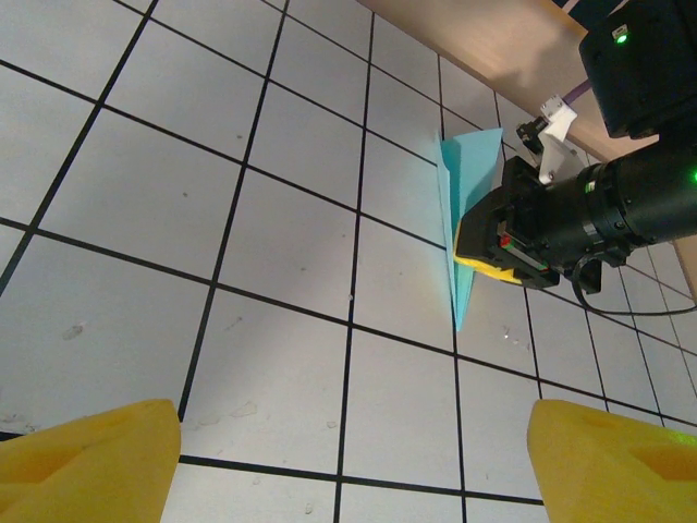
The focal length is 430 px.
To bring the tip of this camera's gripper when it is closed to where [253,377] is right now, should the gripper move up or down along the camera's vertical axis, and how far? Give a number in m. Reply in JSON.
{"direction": "down", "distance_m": 0.034}

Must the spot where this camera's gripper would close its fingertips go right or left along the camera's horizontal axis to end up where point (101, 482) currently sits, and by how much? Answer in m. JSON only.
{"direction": "left", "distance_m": 0.040}

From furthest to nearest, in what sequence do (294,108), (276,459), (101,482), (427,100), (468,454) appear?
1. (427,100)
2. (294,108)
3. (468,454)
4. (276,459)
5. (101,482)

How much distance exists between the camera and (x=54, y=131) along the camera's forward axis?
0.256 m

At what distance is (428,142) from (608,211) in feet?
0.759

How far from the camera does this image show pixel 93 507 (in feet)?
0.211

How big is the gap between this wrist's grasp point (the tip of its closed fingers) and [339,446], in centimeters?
19.0

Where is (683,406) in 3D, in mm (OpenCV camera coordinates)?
(398, 169, 504)

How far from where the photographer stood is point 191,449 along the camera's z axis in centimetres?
22.4

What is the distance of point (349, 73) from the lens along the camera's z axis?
0.432 meters

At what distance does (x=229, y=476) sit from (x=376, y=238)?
0.676 ft

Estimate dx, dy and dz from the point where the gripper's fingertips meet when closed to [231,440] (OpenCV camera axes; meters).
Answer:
(-0.065, 0.063, 0.142)

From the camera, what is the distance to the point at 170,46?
0.328 metres

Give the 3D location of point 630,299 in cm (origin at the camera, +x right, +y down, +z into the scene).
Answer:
(36.3, 4.5, 54.7)

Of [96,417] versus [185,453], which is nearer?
[96,417]

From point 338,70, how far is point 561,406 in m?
0.410

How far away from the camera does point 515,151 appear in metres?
0.550

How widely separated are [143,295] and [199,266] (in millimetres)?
38

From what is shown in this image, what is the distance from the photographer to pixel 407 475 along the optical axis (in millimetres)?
282

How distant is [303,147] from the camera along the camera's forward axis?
0.357 meters

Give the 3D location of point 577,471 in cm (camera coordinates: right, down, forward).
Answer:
(4.2, 3.7, 7.7)

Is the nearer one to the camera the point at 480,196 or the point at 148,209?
the point at 148,209

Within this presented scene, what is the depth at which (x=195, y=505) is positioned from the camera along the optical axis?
8.45 inches

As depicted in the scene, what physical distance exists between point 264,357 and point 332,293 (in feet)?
0.236

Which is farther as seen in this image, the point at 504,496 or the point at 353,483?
the point at 504,496

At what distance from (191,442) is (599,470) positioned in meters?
0.207

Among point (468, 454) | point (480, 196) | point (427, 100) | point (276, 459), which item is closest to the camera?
point (276, 459)
